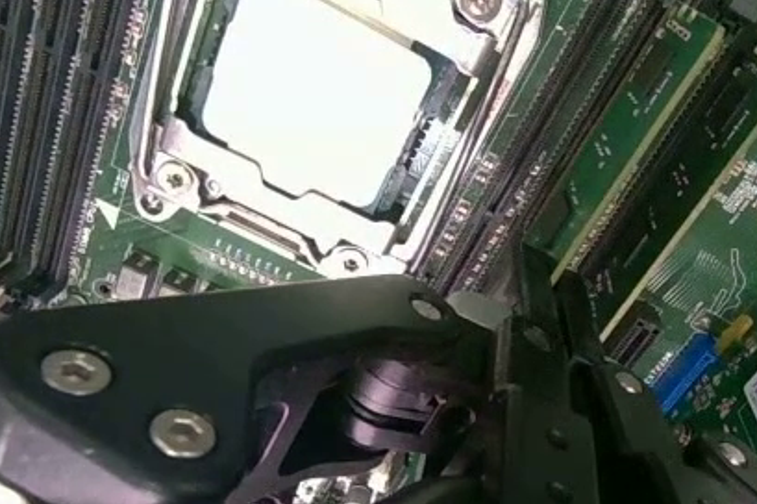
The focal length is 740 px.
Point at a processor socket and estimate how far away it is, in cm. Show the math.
Position in the image: (343, 50)
Edges: (156, 46), (501, 114)
Size in pixels = sqrt((501 - 156)**2 + (114 - 46)**2) = 352 px
Physical size ~ 7.8 cm
Distance from the camera = focal length * physical size / size in pixels = 740 * 7.8 / 352 = 16.4 cm
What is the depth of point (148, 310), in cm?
8.3
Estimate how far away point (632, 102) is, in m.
0.159
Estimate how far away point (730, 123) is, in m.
0.145
